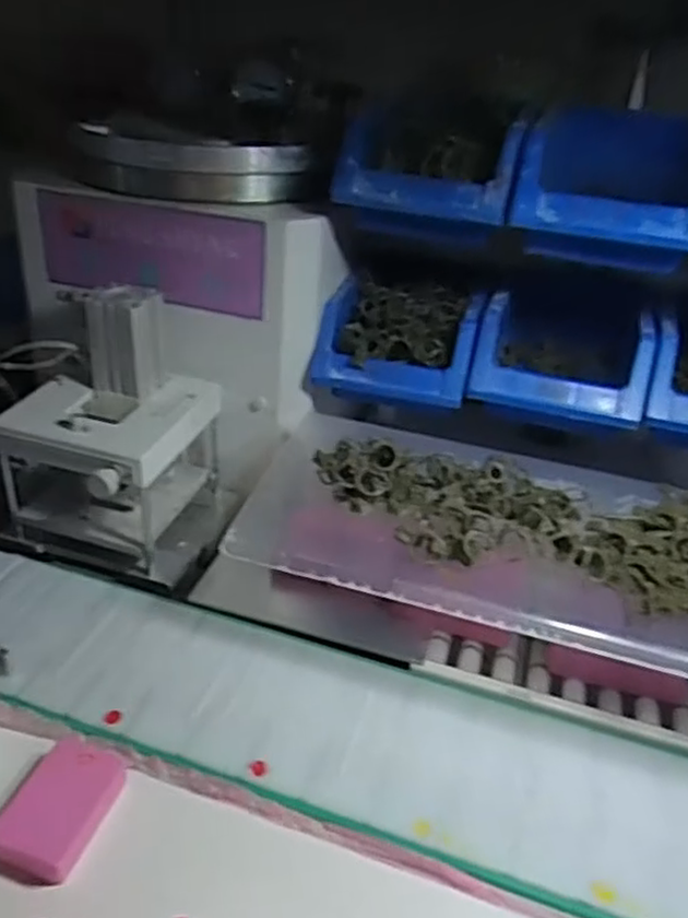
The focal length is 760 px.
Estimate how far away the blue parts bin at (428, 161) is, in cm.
55.9
